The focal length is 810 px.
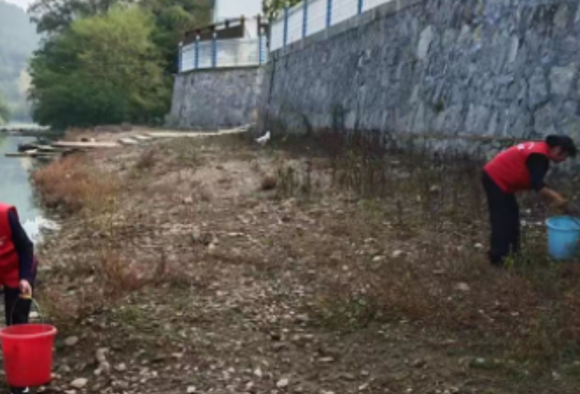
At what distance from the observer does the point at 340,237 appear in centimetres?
848

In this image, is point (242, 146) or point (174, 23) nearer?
point (242, 146)

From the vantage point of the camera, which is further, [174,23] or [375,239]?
[174,23]

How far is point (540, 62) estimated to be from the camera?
959cm

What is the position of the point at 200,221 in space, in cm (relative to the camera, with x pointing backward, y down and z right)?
(-1032, 32, -114)

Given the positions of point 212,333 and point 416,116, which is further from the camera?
point 416,116

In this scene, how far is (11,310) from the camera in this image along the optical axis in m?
5.57

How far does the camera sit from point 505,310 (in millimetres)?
5700

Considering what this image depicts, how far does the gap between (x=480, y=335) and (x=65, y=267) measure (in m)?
4.71

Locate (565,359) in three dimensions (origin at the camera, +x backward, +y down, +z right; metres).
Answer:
(-4.84, 0.98, 1.66)

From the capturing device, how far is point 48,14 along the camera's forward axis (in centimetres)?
5581

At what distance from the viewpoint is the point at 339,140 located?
14.8 metres

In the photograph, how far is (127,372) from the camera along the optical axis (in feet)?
18.1

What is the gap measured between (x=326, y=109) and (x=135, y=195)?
622 centimetres

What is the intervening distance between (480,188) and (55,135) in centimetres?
3453

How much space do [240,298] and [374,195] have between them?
12.4 feet

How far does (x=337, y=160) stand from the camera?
13.0 m

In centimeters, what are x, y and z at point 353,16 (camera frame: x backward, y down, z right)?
(-1714, -369, 129)

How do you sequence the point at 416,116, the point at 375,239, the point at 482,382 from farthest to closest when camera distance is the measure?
the point at 416,116 → the point at 375,239 → the point at 482,382

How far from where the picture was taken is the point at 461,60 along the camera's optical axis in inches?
458

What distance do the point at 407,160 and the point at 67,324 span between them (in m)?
6.71

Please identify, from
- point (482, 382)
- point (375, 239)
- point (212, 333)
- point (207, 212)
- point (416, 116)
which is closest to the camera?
point (482, 382)

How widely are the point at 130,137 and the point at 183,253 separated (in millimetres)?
20429
